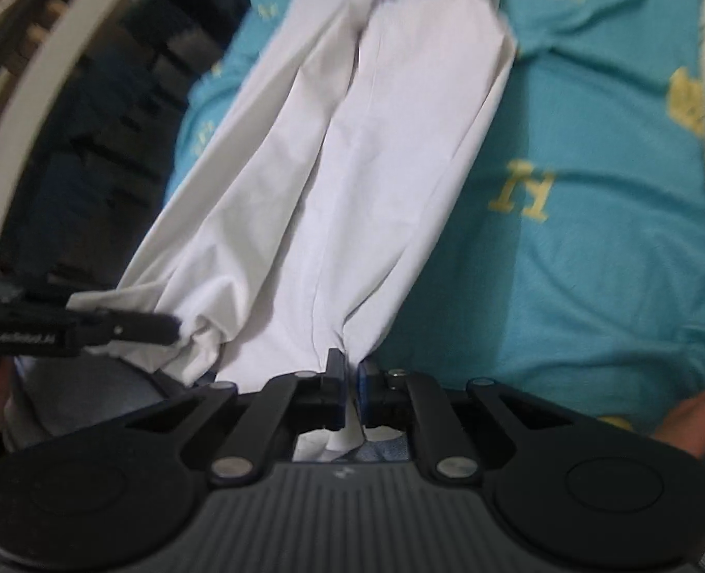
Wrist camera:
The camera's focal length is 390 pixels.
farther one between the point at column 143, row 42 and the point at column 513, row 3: point at column 143, row 42
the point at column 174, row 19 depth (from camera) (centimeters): 96.6
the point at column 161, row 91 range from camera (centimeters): 118.5
